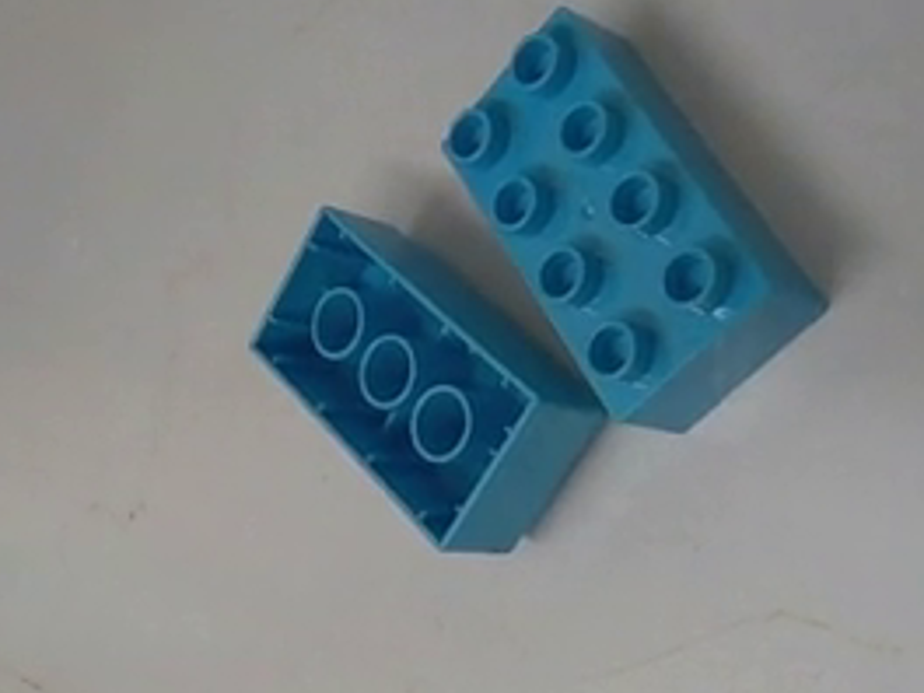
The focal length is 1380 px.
> Hey, how wide's the blue lego seen at (666, 285)? Measure in millimeters.
Approx. 34 millimetres.
> What depth does the camera see the blue lego seen at (666, 285) at? Measure in millimeters.
Approx. 202 millimetres.
